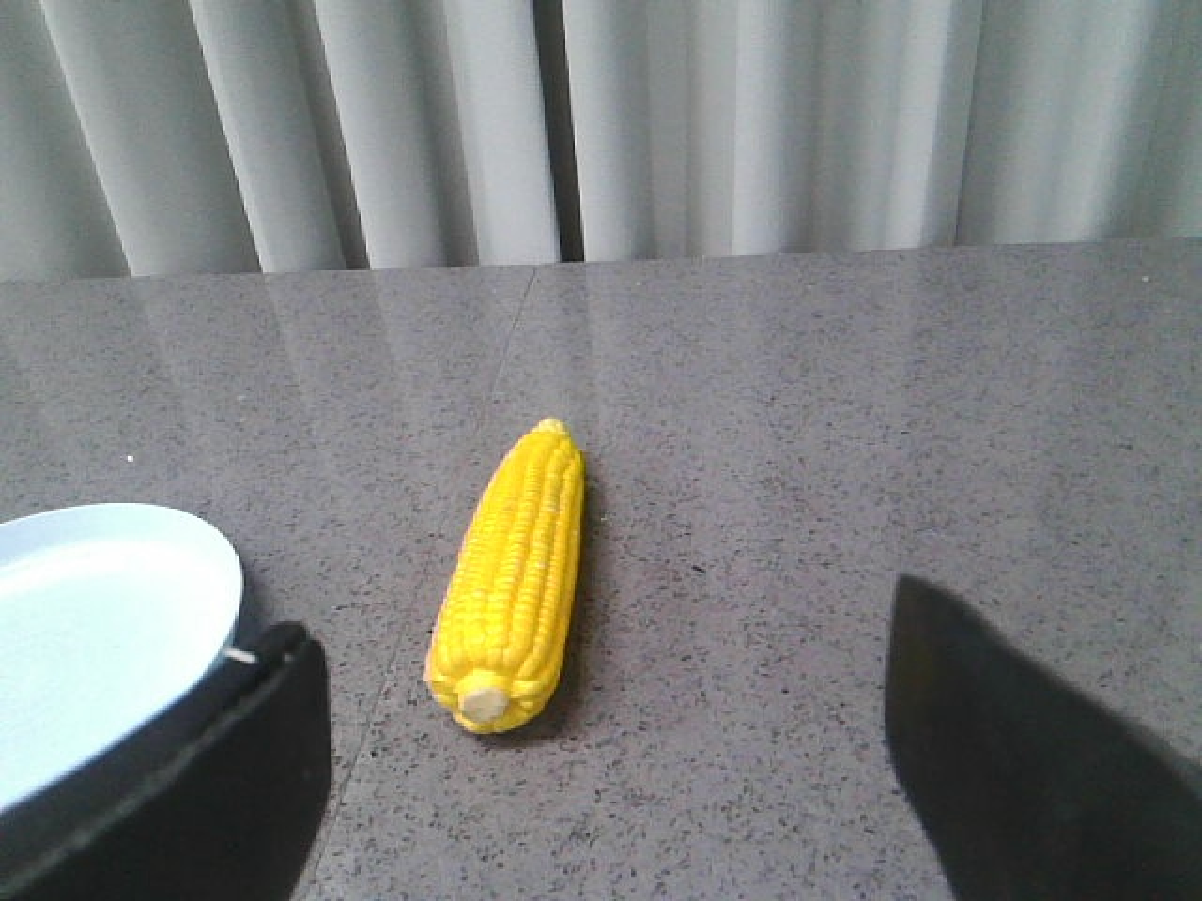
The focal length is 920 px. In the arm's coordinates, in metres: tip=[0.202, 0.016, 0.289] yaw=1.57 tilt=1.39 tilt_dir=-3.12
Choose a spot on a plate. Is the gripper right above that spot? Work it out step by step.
Plate: at (119, 592)
Spot straight below the gripper: below the image
Offset right in the image ≈ -0.237 m
Offset up in the image ≈ 0.234 m
Image right, in the arm's axes = (cos(yaw), sin(yaw)) = (cos(1.57), sin(1.57)) = (0.001, 1.000)
Image up, in the arm's axes = (-sin(yaw), cos(yaw)) = (-1.000, 0.001)
Move = offset right × image right + offset up × image up = -0.237 × (0.001, 1.000) + 0.234 × (-1.000, 0.001) = (-0.234, -0.237) m
Target = tip + move = (0.202, 0.016) + (-0.234, -0.237) = (-0.032, -0.221) m
Distance to move = √((-0.234)² + (-0.237)²) = 0.333 m
Lined up (within 0.02 m)? 0.333 ≥ 0.02, so no
